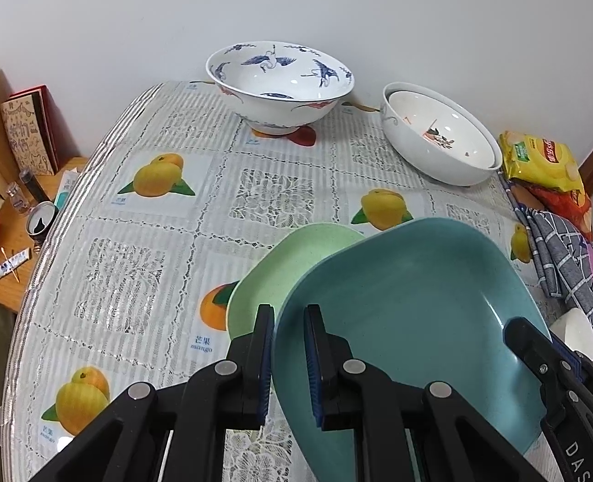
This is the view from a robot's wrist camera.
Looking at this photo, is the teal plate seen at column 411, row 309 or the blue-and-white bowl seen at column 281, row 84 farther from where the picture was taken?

The blue-and-white bowl

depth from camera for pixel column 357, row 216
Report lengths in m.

0.280 m

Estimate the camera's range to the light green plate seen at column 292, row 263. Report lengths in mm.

225 mm

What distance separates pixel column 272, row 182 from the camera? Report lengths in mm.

296 mm

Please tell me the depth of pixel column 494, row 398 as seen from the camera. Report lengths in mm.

117 mm

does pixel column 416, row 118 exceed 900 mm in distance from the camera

No

